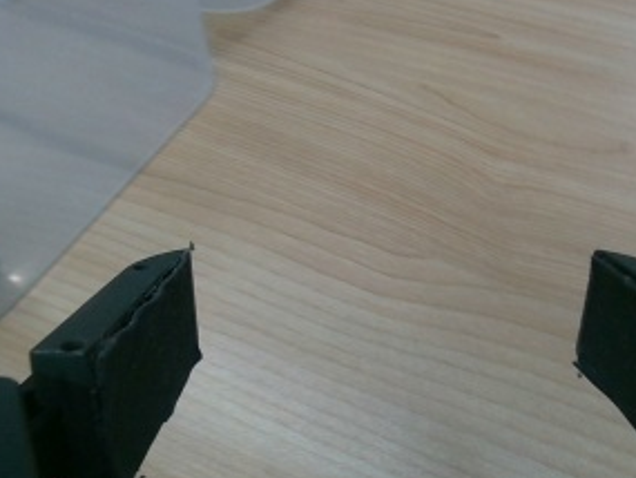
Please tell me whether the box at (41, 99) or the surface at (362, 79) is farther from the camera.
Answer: the surface at (362, 79)
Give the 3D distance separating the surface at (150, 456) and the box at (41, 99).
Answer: 4.7 in
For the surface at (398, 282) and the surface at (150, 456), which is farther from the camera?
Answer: the surface at (398, 282)
